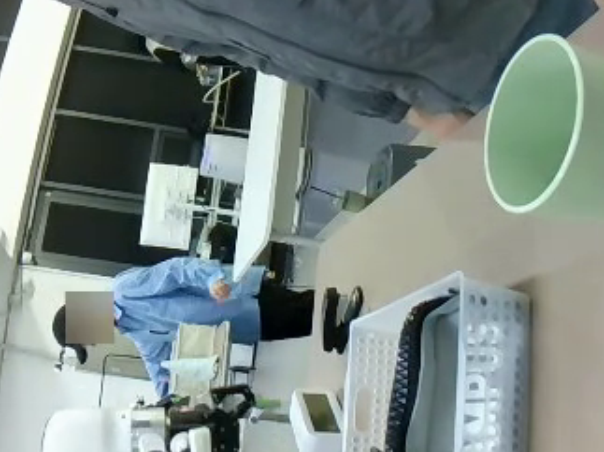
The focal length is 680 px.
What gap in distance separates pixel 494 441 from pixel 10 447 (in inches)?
237.34

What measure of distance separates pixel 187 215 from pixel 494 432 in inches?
169.01

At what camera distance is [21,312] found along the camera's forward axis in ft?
18.293

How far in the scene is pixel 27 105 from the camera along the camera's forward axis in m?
4.979

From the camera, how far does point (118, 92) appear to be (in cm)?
536.8

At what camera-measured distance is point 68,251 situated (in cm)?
551.0

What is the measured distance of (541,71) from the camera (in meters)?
0.322

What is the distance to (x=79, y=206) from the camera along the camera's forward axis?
5.475 metres

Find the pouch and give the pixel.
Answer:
[432,389]

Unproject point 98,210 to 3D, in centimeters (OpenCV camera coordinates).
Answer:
(-168.6, -14.6, 548.8)

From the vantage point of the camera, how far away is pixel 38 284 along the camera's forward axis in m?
5.582

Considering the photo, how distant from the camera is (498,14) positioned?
2.004ft

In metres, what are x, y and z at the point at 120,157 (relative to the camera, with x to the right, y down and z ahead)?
(-1.476, -0.571, 5.429)
